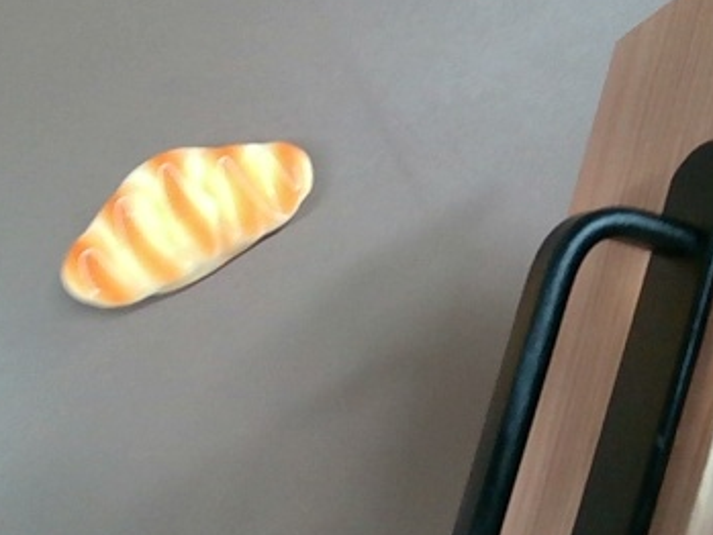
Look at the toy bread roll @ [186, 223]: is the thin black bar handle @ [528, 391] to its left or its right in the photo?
right
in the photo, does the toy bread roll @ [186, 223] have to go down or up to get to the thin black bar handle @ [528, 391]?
down
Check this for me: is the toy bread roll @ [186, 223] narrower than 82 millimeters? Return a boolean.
true
